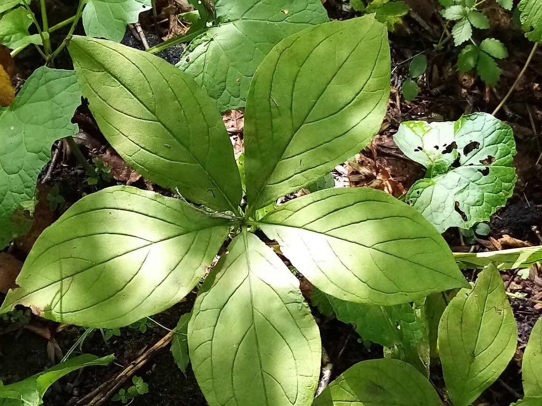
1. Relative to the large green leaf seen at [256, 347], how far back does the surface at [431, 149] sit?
approx. 11.2 cm
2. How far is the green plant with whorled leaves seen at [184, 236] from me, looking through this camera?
approx. 24.3 cm
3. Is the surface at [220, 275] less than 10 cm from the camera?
no
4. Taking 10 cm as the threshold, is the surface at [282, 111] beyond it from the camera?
yes
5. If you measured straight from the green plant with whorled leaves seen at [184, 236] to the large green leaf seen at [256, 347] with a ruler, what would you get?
approx. 5.2 cm
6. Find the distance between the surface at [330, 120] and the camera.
approx. 24.5 cm
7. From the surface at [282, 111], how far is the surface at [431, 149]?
approx. 13.4 cm
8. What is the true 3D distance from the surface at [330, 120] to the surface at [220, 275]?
approx. 7.5 cm
